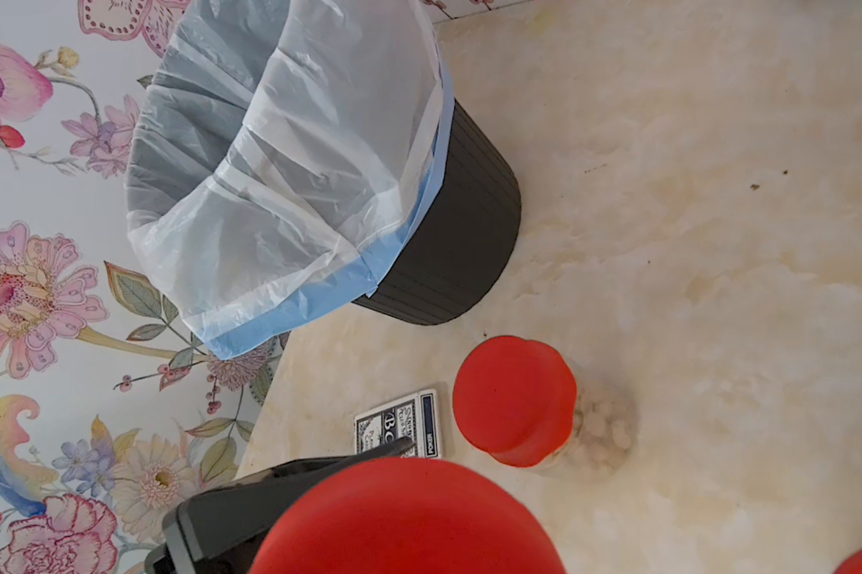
Input: Is the red lid seen at column 516, row 385 more than 0.049 m in width?
Output: yes
Input: Guess how far the red lid seen at column 516, row 385 is from the lens.
Output: 0.300 m from the camera.
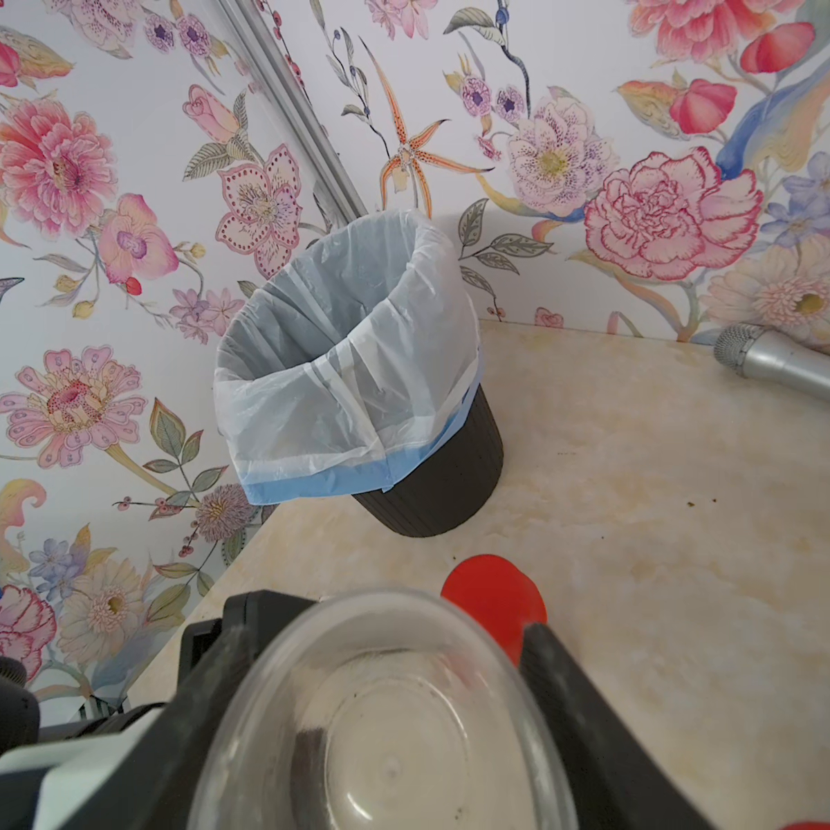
Input: Is the white bag more than 0.1 m in width?
Output: yes
Input: Guess how far the white bag is from the lens.
Output: 0.343 m from the camera.
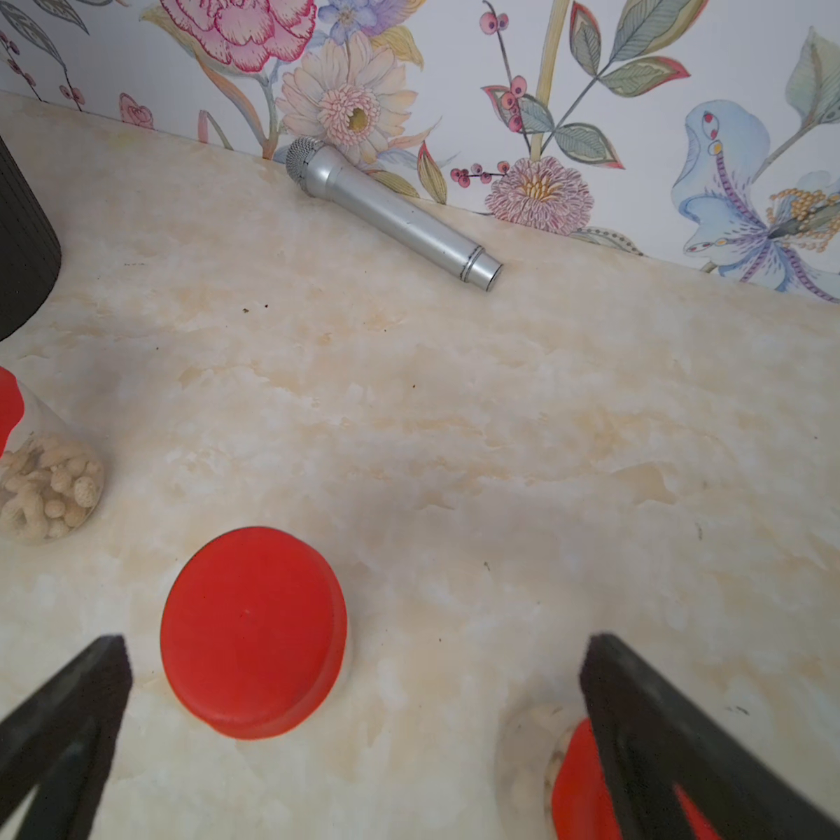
Input: Guess how far the red lid seen at column 255, row 607 is from the lens.
Output: 0.174 m from the camera.
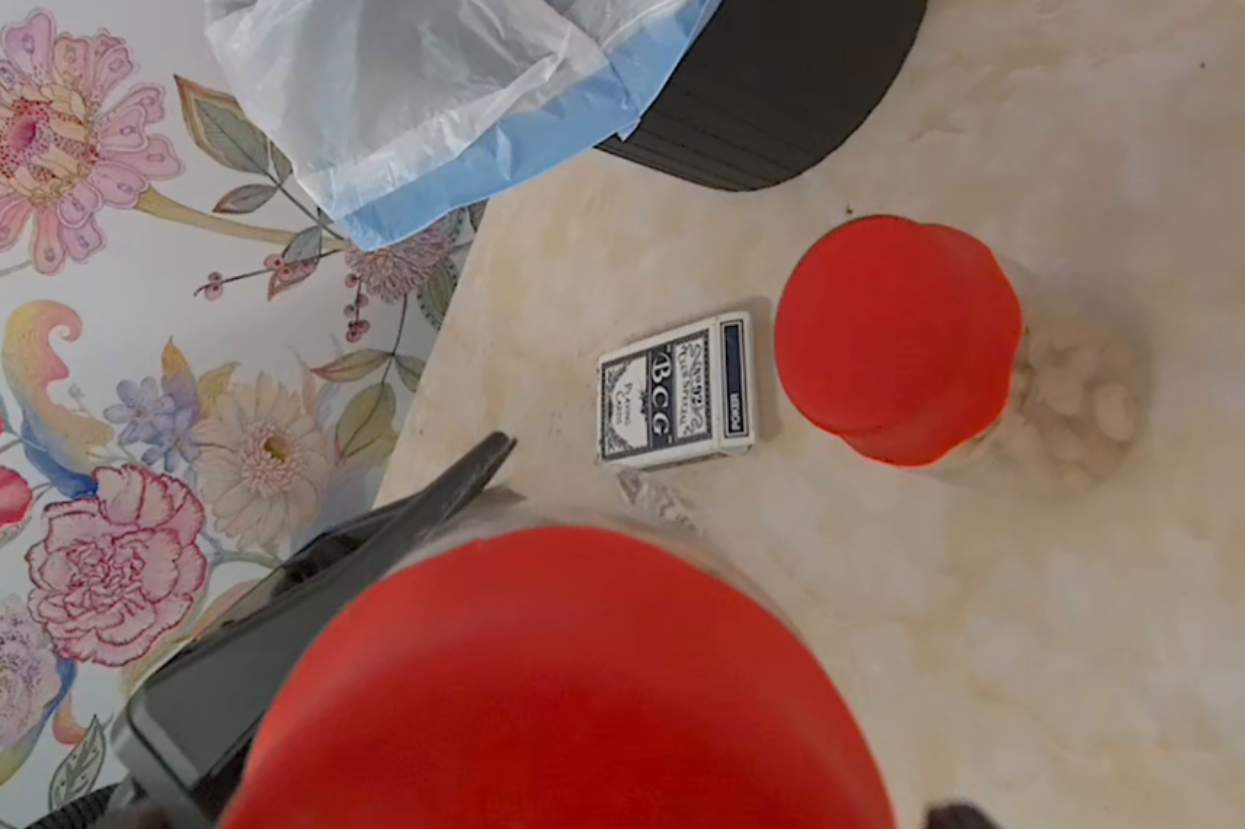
Input: Guess how far the red lid seen at column 895, row 319 is from the lens.
Output: 0.289 m from the camera.
